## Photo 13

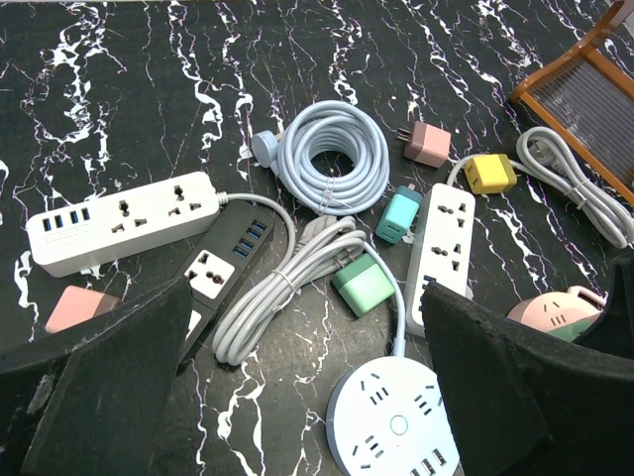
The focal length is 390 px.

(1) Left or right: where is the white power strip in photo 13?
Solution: Left
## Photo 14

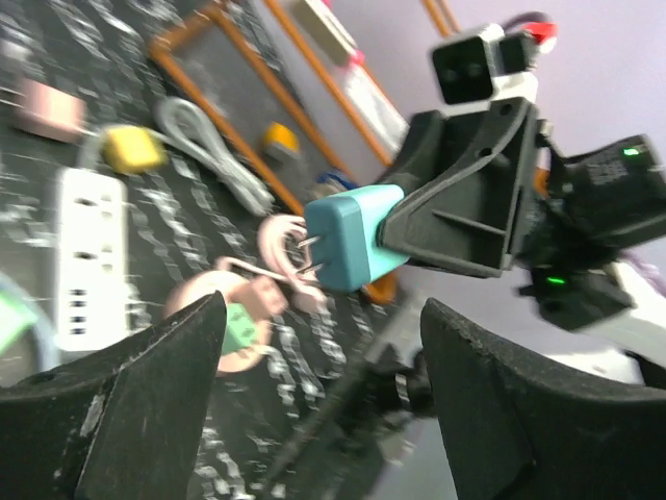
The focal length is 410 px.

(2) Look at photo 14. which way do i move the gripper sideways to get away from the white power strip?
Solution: Right
